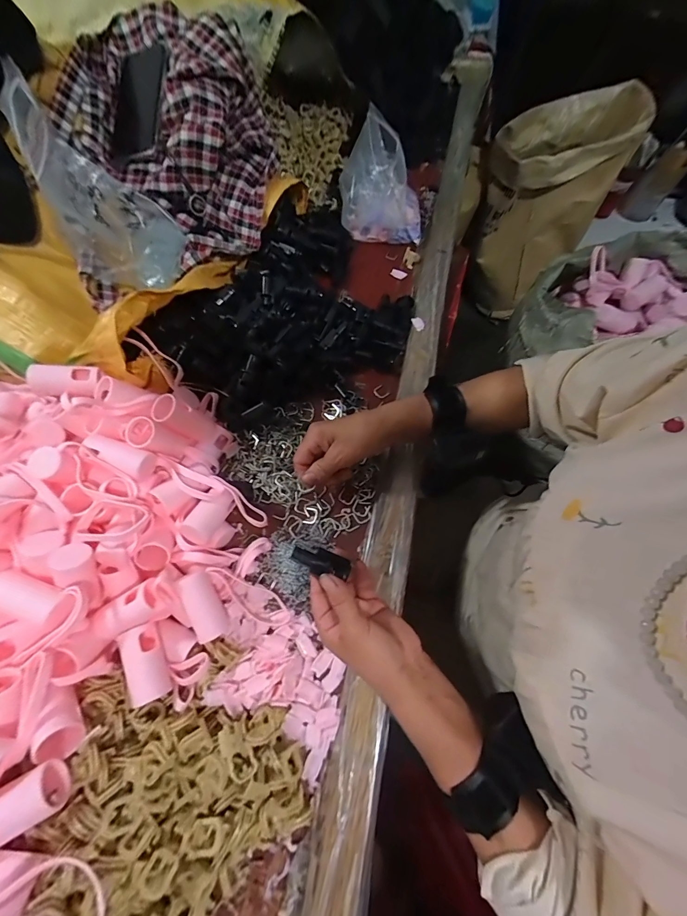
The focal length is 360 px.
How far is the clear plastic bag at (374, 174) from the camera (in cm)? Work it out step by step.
Edge pixels: (372, 104), (382, 242)
Real size ≈ 21.2 cm
Apparent size = √((382 − 372)² + (242 − 104)²) = 138 px
Distance = focal length × real size / apparent size = 360 × 21.2 / 138 = 55.3 cm
